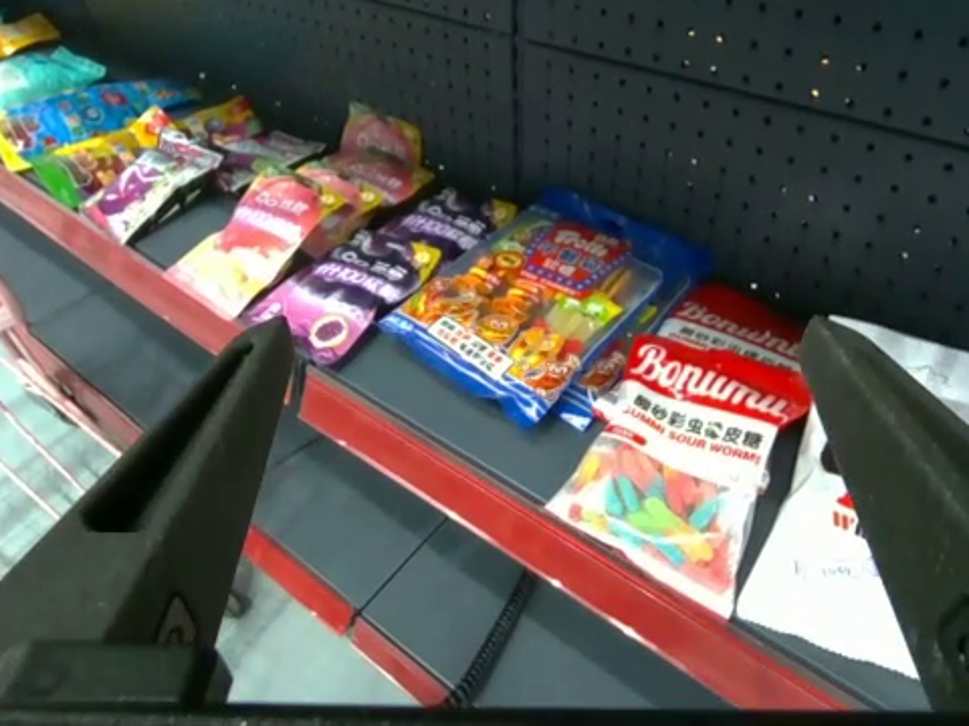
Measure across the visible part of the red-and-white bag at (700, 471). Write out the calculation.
Real size ~ 10.3 cm
Opposite edges: (601, 434), (758, 493)
Size in pixels = sqrt((758 - 601)**2 + (493 - 434)**2) = 168 px
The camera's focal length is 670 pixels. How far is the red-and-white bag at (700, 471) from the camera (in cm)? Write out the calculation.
Depth = focal length * real size / size in pixels = 670 * 10.3 / 168 = 41.1 cm
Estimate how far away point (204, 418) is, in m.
0.099
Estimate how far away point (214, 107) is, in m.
0.910
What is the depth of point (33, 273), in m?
1.308
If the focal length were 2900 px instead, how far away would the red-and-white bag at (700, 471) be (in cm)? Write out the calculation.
Depth = focal length * real size / size in pixels = 2900 * 10.3 / 168 = 177.8 cm
